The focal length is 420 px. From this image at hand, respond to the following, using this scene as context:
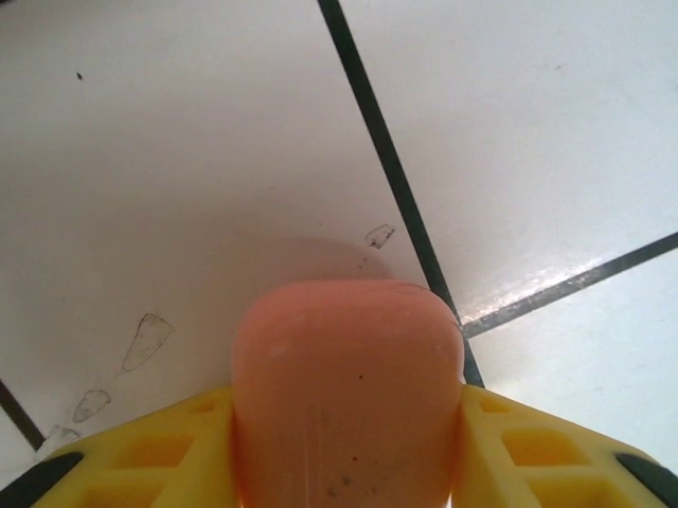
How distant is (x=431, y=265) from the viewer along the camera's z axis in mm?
95

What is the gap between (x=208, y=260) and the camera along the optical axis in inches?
3.54

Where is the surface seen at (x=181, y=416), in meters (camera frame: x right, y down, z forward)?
(-0.028, 0.029, 0.074)

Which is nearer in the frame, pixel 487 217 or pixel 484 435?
pixel 484 435

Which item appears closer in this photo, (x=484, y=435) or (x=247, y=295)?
(x=484, y=435)

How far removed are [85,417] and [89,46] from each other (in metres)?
0.080

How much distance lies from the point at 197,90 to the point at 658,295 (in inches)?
4.57

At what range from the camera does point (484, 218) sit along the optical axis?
0.305 ft

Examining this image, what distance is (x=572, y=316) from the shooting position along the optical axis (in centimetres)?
10.1

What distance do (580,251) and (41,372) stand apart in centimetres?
12.6

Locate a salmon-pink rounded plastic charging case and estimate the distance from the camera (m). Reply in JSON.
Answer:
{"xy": [348, 360], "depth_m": 0.071}

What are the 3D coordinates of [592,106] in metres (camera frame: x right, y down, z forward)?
(0.055, -0.032, 0.089)

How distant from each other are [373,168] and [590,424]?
3.52 inches

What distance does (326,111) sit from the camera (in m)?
0.084

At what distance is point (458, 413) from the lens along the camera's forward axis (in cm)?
7.6

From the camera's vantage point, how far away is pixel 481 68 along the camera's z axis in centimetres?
8.5

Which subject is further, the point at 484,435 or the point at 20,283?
the point at 20,283

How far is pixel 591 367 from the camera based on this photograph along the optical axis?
0.105 m
